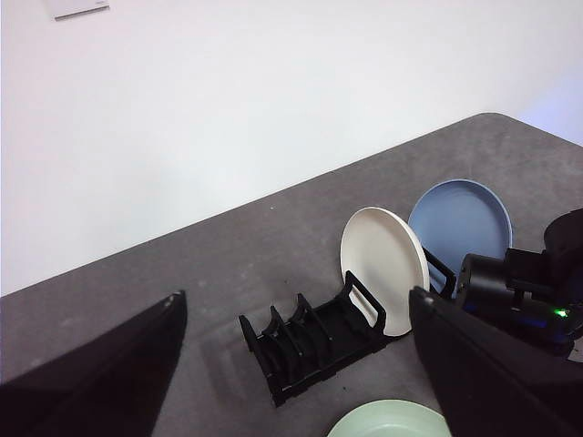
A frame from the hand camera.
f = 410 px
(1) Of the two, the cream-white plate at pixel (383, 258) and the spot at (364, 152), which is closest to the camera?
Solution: The cream-white plate at pixel (383, 258).
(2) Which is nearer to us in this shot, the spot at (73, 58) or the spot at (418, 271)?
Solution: The spot at (418, 271).
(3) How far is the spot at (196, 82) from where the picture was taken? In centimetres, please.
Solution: 80.1 centimetres.
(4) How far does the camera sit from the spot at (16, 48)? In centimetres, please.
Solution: 65.1 centimetres.
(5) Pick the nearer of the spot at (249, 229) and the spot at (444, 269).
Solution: The spot at (444, 269).
